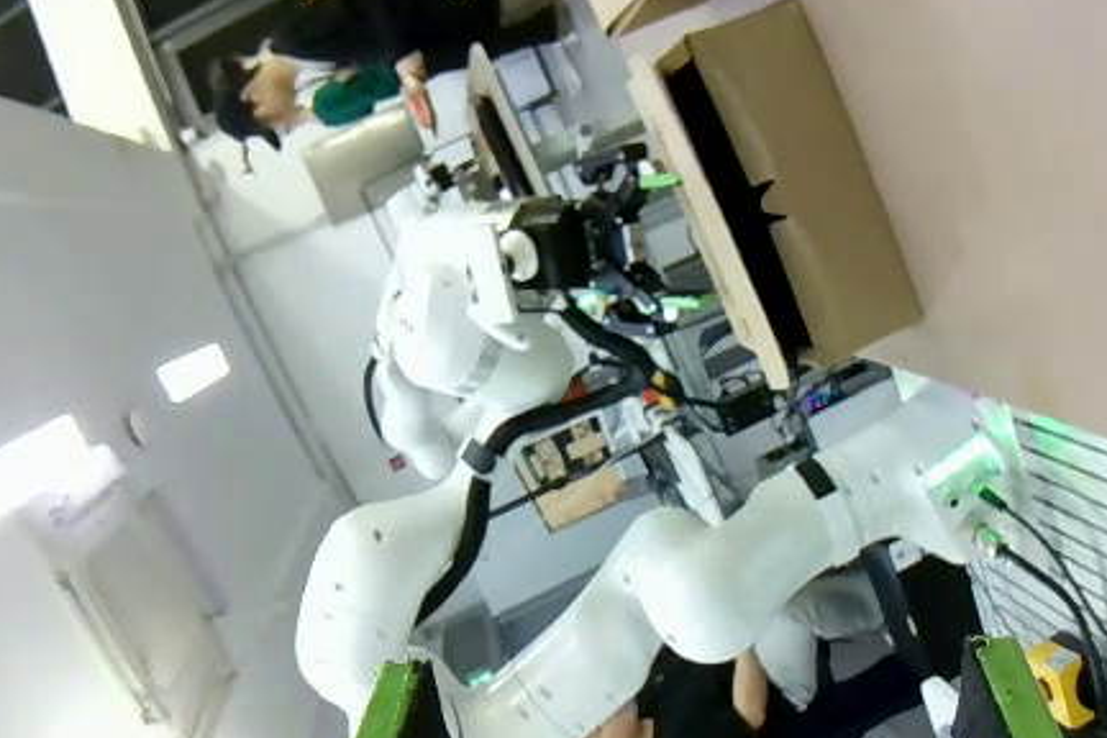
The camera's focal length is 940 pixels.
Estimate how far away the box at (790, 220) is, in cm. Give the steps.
Real size ≈ 23.6 cm
Edge pixels: (708, 29), (848, 354)
Size in pixels = sqrt((848 - 708)^2 + (354 - 29)^2) = 354 px
Depth = focal length * real size / size in pixels = 940 * 23.6 / 354 = 62.7 cm
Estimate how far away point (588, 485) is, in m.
3.479
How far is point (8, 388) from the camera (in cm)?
264.5
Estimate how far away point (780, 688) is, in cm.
289.6
